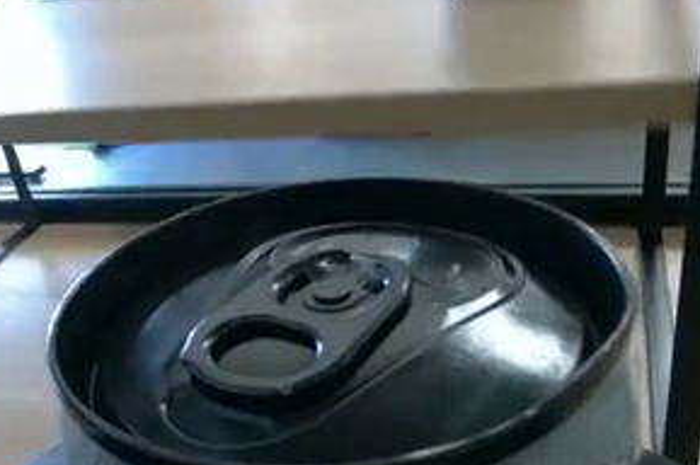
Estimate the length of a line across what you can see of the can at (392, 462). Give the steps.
Actual span ≈ 5.5 cm
Endpoints: (69, 462), (640, 462)
Span in the image = 640 − 69 = 571 px
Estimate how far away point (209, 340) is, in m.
0.080
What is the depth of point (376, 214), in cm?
10.1
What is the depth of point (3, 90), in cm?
29.2
